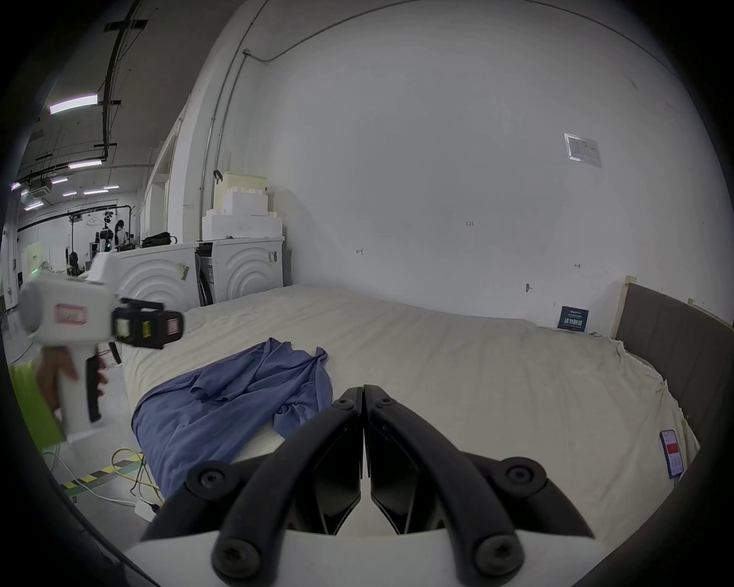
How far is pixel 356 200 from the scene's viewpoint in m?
1.268

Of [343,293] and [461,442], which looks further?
[343,293]

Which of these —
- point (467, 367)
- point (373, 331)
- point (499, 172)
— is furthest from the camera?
point (499, 172)

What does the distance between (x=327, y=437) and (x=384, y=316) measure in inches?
35.07

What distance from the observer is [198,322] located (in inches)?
28.26

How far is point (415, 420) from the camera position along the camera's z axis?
0.235 ft

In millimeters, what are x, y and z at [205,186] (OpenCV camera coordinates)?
(-1497, -997, 1489)

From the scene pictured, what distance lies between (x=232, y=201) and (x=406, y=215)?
105.9 cm

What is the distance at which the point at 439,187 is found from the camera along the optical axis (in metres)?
1.019

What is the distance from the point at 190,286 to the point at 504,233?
5.417 ft

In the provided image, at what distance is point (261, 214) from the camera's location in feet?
4.359

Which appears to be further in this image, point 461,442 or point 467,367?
point 467,367

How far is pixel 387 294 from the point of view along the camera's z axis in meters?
1.288

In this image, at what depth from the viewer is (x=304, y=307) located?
3.295ft

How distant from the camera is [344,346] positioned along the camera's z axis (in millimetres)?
653

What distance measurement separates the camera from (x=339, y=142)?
123.1 cm

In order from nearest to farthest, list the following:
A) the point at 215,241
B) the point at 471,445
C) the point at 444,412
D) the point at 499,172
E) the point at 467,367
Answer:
the point at 471,445
the point at 444,412
the point at 467,367
the point at 499,172
the point at 215,241

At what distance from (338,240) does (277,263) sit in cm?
48.6

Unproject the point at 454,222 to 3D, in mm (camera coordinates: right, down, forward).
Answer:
(448, -370, 1024)

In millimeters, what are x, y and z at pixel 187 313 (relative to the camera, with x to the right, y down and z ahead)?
(-837, 92, 787)

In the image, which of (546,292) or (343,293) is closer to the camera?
(546,292)

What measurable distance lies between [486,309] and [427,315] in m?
0.345

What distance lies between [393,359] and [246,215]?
126.8 cm
